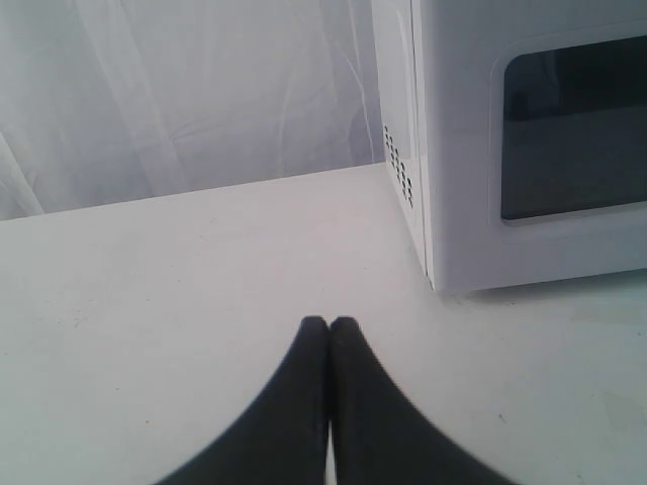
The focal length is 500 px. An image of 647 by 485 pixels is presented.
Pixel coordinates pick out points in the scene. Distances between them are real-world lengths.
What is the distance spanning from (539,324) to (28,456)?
0.377 metres

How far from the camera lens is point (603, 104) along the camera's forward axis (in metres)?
0.279

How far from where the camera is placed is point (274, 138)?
64.7cm

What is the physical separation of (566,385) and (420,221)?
0.143 m

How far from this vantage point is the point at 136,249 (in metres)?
0.524

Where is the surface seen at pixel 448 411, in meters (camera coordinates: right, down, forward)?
(0.082, 0.125, 0.326)

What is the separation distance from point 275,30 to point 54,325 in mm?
376

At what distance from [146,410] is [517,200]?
29.7 cm

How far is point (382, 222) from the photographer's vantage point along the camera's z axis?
0.489 m

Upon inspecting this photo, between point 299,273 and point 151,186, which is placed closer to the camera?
point 299,273

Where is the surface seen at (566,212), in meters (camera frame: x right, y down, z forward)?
(0.160, -0.005, 0.327)

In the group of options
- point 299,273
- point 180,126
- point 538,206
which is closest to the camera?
point 538,206

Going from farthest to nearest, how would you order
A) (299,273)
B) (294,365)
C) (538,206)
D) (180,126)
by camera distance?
(180,126) → (299,273) → (538,206) → (294,365)

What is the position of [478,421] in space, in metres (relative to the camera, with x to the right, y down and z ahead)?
(0.100, 0.129, 0.320)

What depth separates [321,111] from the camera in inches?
24.46

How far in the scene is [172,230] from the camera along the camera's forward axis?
21.36 inches

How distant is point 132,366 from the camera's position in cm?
39.6

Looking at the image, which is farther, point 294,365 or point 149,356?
point 149,356

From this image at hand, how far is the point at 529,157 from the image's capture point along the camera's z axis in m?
0.299

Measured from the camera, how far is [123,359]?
403 millimetres

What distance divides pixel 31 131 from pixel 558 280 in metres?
0.628

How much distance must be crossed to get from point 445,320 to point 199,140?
0.414 meters
